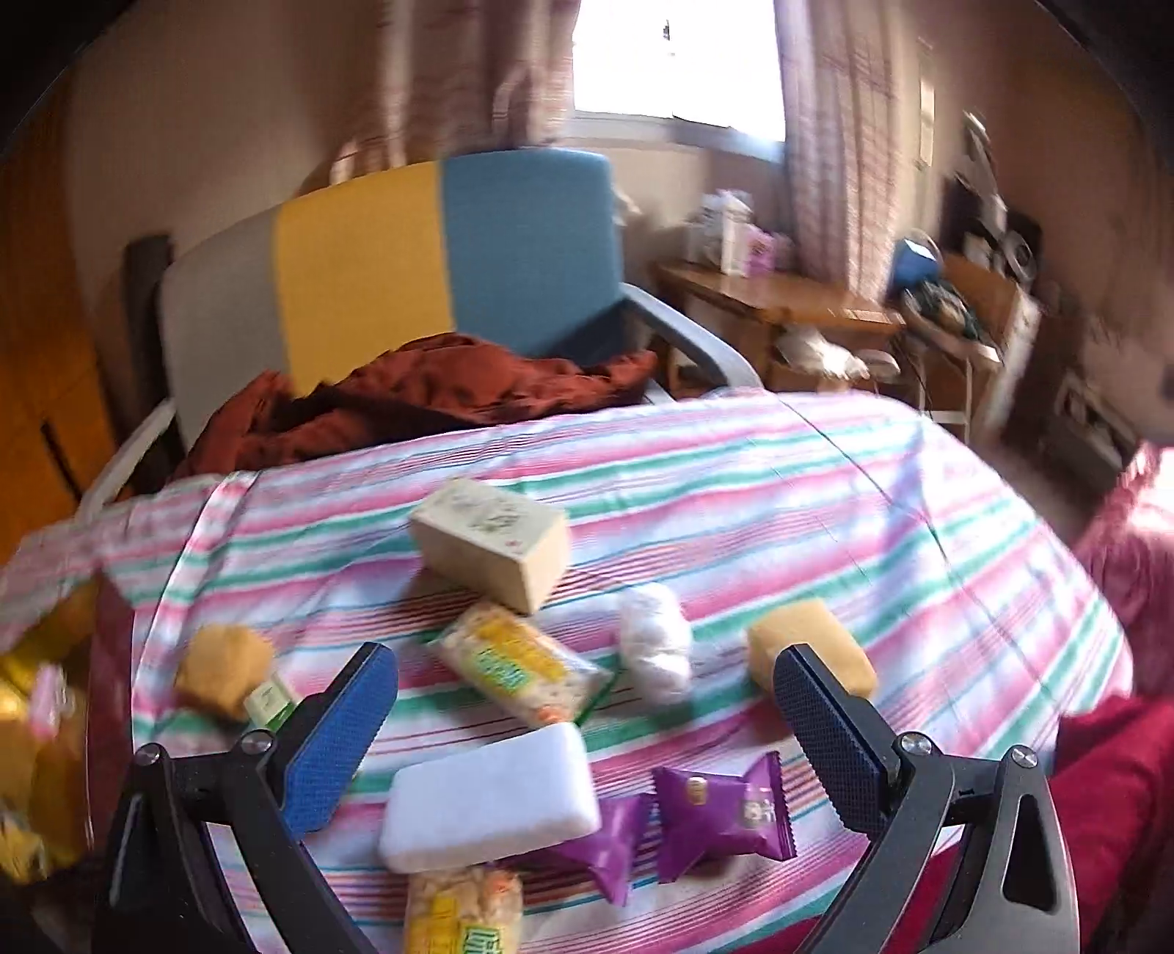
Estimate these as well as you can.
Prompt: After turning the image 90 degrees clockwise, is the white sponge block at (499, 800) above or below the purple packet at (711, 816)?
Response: Above

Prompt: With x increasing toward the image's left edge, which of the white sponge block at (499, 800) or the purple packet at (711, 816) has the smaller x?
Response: The purple packet

